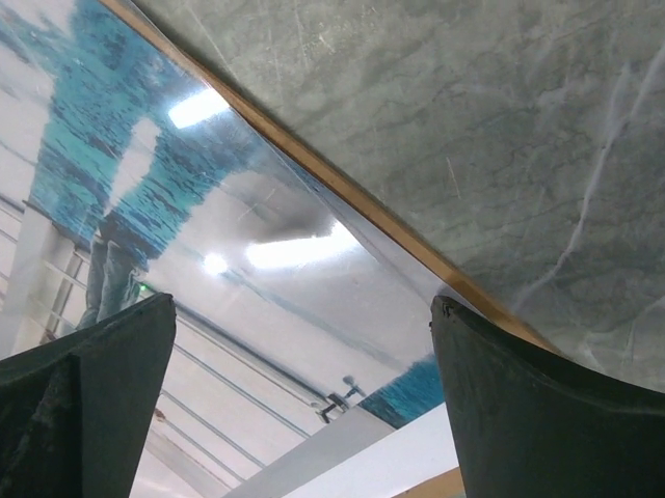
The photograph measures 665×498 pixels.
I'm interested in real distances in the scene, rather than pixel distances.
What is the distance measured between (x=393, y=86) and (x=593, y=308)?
8.9cm

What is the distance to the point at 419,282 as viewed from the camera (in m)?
0.15

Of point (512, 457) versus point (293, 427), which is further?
point (293, 427)

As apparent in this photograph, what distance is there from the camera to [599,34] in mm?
104

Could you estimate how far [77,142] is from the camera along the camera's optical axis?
0.560 feet

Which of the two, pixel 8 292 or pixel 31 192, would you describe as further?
pixel 8 292

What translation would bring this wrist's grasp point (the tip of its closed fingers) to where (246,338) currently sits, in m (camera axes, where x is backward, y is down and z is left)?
(-0.043, 0.020, 0.026)

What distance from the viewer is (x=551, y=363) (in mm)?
89

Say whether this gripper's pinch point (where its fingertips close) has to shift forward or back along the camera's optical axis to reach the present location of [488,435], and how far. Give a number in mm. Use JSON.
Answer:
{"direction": "back", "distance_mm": 51}

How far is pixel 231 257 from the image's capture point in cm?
17.3

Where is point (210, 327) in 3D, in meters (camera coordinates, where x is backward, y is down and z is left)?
(-0.197, 0.034, 0.054)

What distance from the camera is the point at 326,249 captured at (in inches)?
6.15

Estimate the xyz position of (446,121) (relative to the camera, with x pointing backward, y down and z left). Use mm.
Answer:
(-125, -35, -31)

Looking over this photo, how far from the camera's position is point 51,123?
17.1 centimetres

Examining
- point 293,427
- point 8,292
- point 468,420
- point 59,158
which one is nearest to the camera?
point 468,420

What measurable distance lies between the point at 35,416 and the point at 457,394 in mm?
95

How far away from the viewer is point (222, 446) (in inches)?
9.45

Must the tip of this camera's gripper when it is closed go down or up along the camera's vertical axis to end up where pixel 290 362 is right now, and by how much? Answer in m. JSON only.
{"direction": "down", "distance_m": 0.030}

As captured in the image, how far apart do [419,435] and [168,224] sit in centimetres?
13.2

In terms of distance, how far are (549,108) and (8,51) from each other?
0.18 meters

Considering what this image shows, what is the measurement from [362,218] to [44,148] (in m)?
0.14

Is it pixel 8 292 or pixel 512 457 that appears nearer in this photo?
pixel 512 457

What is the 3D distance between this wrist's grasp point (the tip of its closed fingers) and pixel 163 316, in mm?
43

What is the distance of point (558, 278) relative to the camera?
136mm

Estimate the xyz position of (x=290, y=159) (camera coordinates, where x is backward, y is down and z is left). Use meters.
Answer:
(-0.144, -0.029, 0.014)

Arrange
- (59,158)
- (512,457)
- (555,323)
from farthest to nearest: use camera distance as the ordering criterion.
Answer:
(59,158), (555,323), (512,457)
